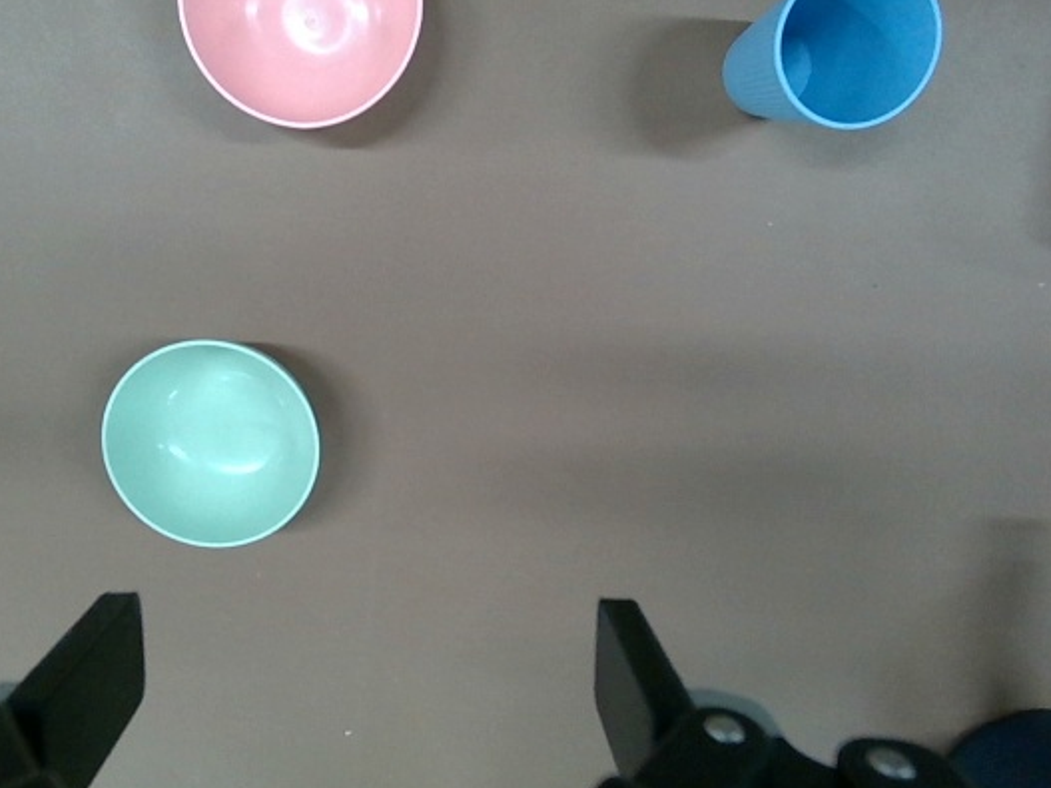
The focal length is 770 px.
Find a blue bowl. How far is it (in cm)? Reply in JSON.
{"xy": [212, 439], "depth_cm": 52.3}
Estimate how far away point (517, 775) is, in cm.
58.1
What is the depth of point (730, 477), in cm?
53.3
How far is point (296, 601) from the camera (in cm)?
55.3
